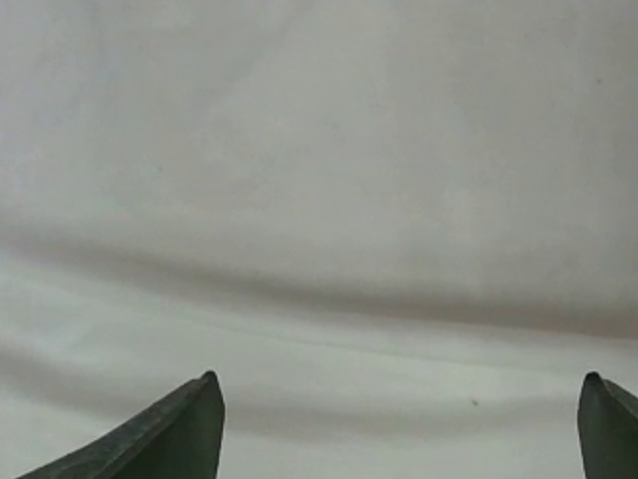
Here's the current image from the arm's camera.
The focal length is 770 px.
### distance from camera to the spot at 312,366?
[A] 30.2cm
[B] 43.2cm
[A] 30.2cm

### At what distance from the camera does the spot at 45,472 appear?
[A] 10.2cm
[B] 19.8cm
[A] 10.2cm

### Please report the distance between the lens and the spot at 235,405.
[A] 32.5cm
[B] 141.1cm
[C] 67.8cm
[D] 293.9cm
[A] 32.5cm

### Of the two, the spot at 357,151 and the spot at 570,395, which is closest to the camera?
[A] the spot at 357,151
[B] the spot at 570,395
[B] the spot at 570,395

